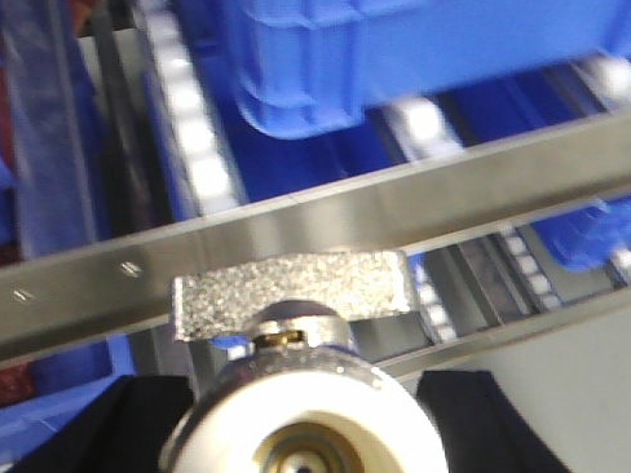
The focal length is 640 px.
The distance between the lens and the valve seen at (303, 456) is 9.5 cm.
Straight-line distance, the spot at (424, 80) to the valve seen at (303, 456): 36.9 cm.
The Euclidean distance from the spot at (243, 441) to the spot at (75, 290) measures 28.8 cm.
The range from the camera to the spot at (424, 80) is 43.0 cm.
The range from the camera to the spot at (243, 441) is 8.5 cm.
Of the pair the spot at (75, 290) and the spot at (450, 198), the one farther out is the spot at (450, 198).
